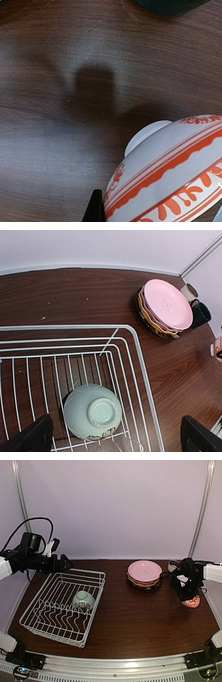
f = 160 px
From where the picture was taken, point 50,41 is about 5.2 inches away.
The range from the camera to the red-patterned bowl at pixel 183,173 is 2.1 inches.
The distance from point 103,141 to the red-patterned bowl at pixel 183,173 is 4.2 inches.
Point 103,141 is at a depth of 6.0 inches.
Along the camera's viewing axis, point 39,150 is 5.9 inches out.
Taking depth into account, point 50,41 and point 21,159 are 4.8 inches apart.
